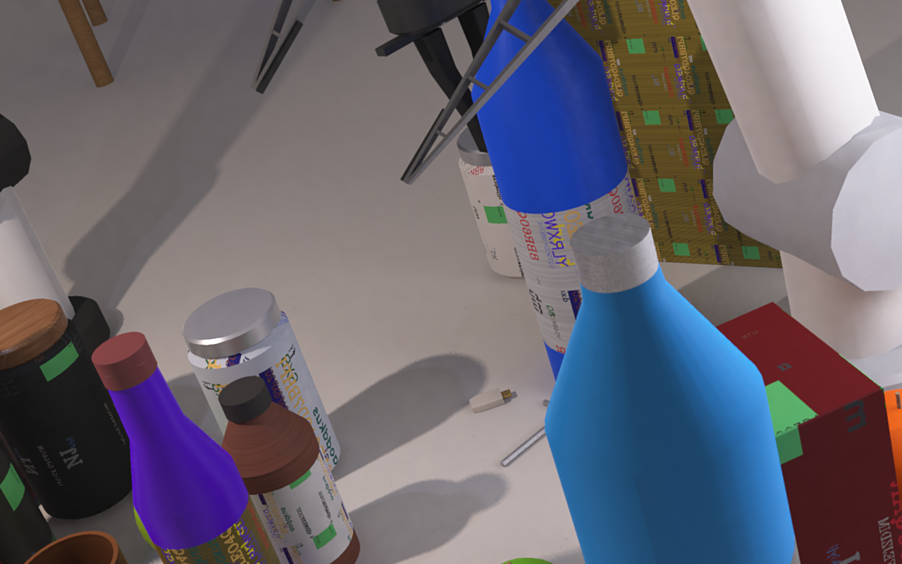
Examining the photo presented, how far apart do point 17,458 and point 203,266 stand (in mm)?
379

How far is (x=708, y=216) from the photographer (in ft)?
3.324

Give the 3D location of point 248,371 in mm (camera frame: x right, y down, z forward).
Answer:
(-136, 60, 872)

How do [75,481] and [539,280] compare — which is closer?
[539,280]

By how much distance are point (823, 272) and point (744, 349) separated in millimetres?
193

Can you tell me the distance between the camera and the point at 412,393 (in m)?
1.001

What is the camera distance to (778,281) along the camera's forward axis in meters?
0.992

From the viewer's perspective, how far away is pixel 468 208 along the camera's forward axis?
4.098ft

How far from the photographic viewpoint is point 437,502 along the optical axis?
2.882 ft

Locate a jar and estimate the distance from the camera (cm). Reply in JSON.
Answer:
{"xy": [60, 414], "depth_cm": 93.4}

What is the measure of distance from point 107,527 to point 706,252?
0.506m

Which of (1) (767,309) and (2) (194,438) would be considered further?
(2) (194,438)

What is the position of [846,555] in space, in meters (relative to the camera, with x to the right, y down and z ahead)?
(0.187, 0.129, 0.615)

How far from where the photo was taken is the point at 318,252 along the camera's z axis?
1259 mm

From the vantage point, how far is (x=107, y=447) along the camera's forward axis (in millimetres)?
965

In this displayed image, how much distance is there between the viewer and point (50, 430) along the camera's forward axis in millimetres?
935

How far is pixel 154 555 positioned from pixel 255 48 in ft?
3.659
